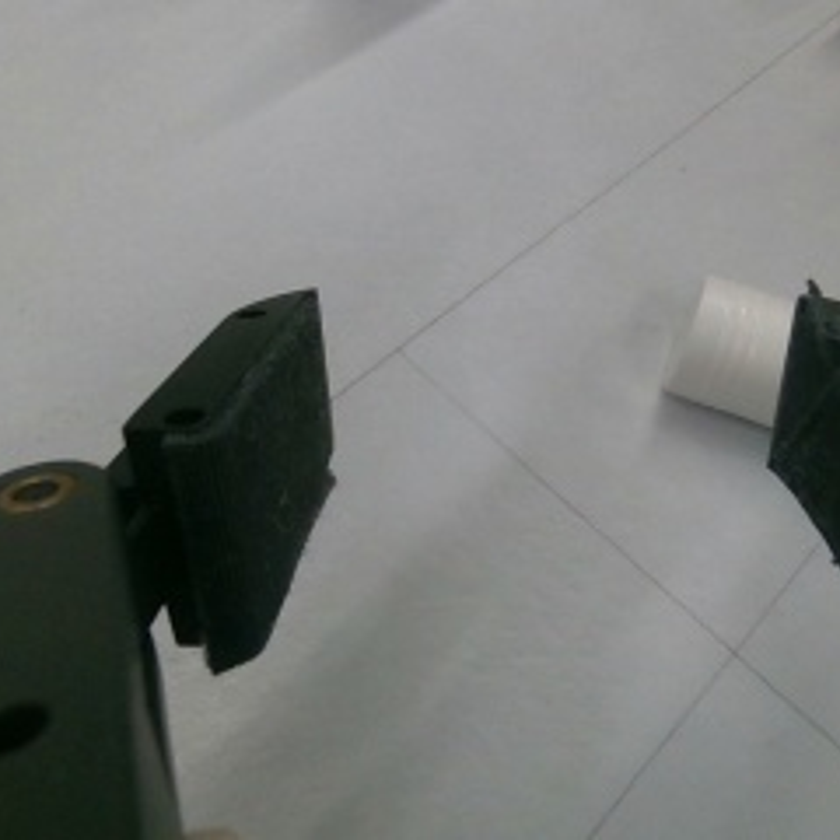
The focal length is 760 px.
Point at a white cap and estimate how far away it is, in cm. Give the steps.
Position in the image: (729, 358)
Edges: (715, 406), (751, 289)
Apparent size = √((751 - 715)² + (406 - 289)²) = 122 px
True size ≈ 2.4 cm
Depth = focal length × true size / apparent size = 760 × 2.4 / 122 = 15.0 cm
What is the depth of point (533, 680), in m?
0.134
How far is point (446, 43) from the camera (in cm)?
21.7
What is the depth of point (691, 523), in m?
0.151
